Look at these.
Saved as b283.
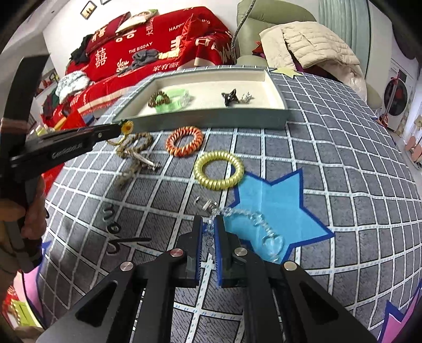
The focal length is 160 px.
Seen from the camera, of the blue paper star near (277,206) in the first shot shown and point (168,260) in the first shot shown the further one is the blue paper star near (277,206) in the first shot shown.
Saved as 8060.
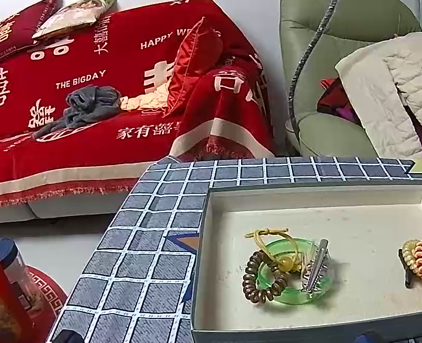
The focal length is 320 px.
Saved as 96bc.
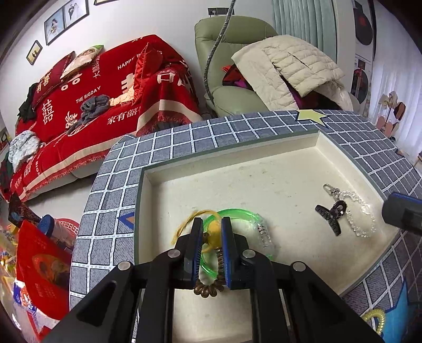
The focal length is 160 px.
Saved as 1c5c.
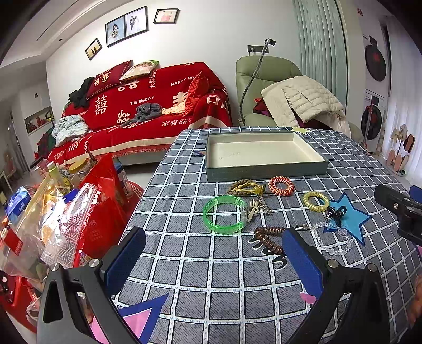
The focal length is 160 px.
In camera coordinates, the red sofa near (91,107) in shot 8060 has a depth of 135cm.
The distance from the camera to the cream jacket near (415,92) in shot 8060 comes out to 66cm.
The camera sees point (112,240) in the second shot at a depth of 36cm.
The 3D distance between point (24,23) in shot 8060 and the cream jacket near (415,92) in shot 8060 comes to 194cm.
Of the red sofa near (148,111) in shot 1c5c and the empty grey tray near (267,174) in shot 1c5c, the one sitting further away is the red sofa.
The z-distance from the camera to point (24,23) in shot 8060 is 155cm.
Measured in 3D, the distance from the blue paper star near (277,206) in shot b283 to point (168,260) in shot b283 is 12cm.
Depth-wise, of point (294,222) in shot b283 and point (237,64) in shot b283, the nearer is point (294,222) in shot b283.
